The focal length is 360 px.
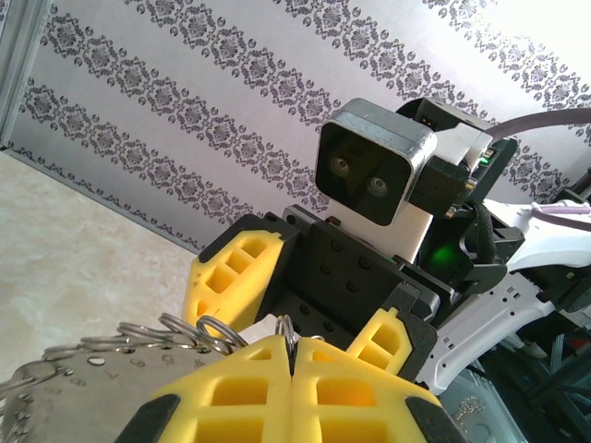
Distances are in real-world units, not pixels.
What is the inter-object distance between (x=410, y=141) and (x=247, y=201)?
622 mm

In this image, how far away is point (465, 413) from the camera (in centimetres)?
78.8

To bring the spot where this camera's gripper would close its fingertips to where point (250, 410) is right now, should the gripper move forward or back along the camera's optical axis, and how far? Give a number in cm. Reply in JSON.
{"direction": "back", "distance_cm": 3.3}

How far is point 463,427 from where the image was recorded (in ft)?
2.420

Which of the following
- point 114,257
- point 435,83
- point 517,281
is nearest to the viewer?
point 517,281

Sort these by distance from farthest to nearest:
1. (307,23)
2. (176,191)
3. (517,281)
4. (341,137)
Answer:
(176,191)
(307,23)
(517,281)
(341,137)

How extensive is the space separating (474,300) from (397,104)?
0.369m

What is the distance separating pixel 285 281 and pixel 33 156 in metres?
0.718

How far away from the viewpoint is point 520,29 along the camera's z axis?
1.985ft

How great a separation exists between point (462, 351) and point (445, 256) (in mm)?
284

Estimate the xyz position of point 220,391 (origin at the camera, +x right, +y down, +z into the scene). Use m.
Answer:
(-0.014, 0.033, 0.071)

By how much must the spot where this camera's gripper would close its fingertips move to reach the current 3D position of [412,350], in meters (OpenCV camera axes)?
(0.048, 0.016, 0.050)

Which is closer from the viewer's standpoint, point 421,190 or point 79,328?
point 421,190

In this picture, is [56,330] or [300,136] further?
[300,136]

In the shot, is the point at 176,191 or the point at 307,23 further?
the point at 176,191

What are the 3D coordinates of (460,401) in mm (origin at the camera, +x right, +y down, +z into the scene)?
(390, 404, 819)

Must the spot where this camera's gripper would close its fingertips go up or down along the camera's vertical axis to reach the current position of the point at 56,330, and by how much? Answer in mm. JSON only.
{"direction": "down", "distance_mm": 90}

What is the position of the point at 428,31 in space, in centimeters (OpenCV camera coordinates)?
(23.5, -32.5, 60.6)

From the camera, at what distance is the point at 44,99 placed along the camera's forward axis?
2.139 feet

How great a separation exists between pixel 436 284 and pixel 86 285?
47.4 cm

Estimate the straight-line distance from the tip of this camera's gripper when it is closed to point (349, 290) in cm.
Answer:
9.7

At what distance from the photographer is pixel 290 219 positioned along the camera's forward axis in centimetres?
20.1

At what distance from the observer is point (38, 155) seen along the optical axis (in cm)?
69.7

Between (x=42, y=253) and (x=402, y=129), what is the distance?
524 millimetres

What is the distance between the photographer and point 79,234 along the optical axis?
1.832ft

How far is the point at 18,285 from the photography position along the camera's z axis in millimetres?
434

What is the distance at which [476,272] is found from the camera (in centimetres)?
25.1
